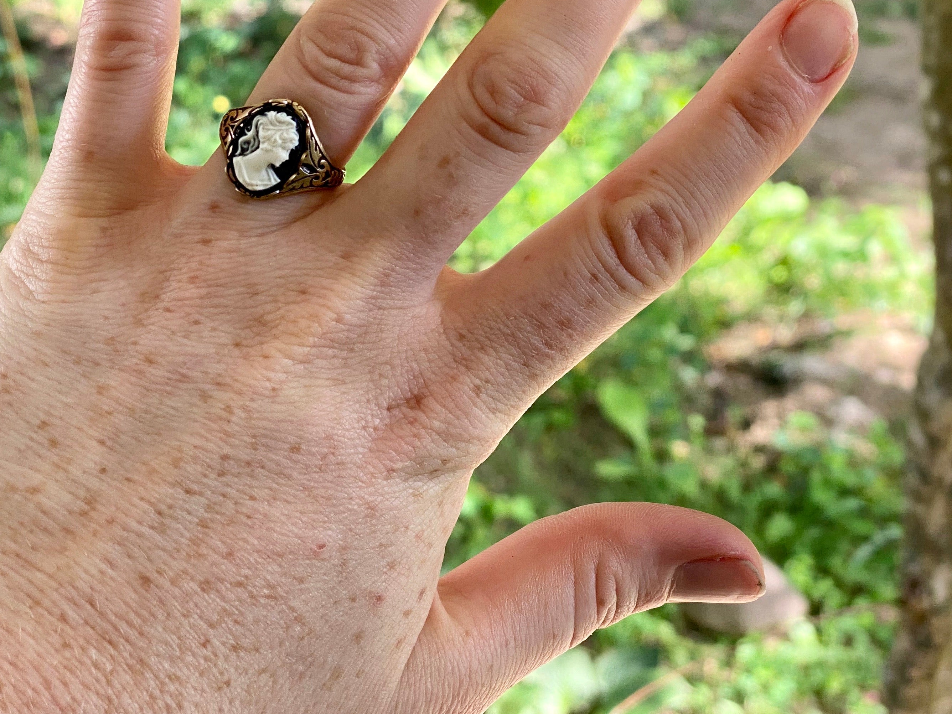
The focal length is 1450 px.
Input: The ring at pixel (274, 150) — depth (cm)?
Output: 21.3 centimeters
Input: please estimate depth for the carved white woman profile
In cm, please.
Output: 21.3 centimeters
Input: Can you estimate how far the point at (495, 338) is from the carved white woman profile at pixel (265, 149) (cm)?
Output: 4.3 centimeters
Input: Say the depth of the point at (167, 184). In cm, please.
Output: 22.5 centimeters
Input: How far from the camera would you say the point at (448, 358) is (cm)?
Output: 20.8 centimeters
